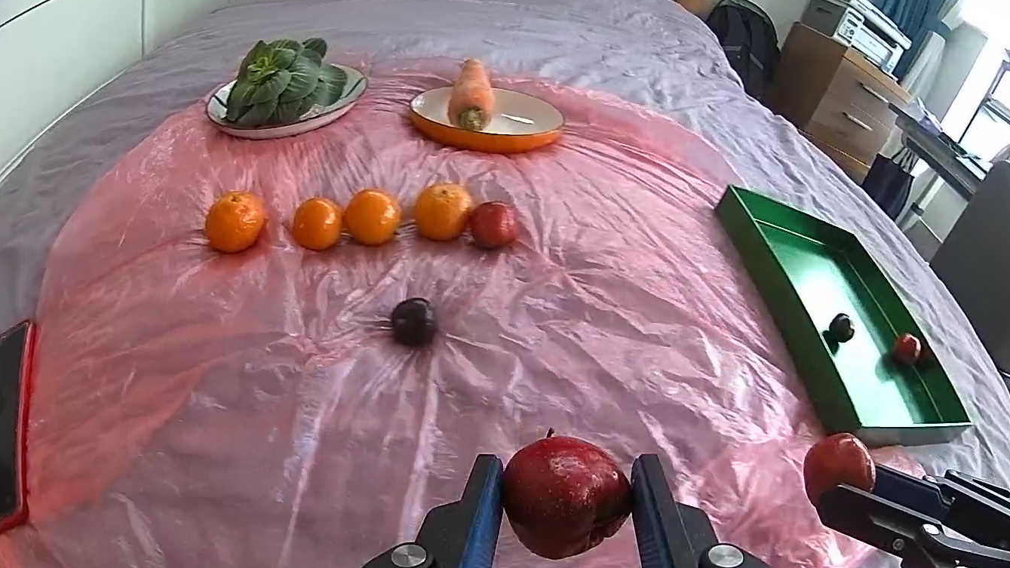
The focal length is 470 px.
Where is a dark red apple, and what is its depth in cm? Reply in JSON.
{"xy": [565, 505], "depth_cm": 10.6}
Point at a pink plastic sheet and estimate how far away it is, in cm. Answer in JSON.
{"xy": [260, 443], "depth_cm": 18.2}
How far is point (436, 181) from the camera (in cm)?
35.2
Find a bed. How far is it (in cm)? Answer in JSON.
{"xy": [486, 6], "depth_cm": 87.4}
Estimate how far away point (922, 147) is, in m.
1.165
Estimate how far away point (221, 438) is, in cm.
17.6
